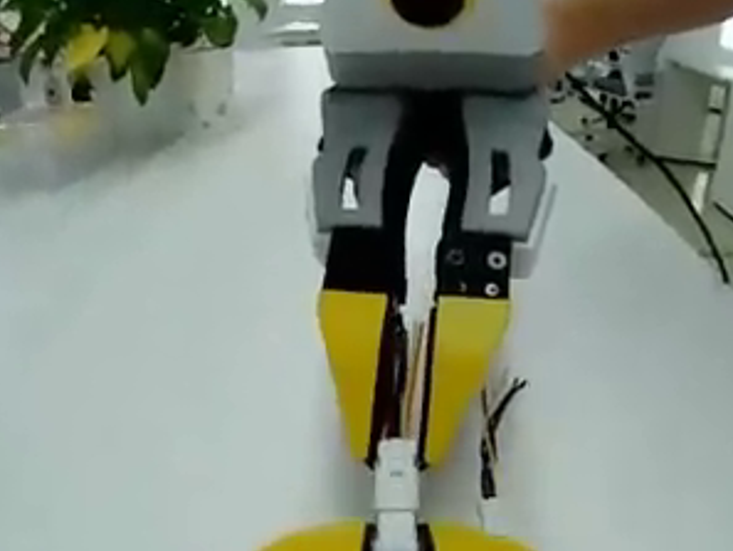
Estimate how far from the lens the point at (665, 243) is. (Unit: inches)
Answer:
approx. 14.4in
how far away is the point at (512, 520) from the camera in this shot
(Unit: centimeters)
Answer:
approx. 16.9cm
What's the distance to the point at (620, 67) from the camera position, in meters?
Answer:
approx. 3.173m
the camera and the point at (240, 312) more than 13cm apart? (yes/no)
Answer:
yes
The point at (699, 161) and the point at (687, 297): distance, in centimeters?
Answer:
approx. 383.8cm
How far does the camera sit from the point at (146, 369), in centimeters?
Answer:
approx. 24.5cm
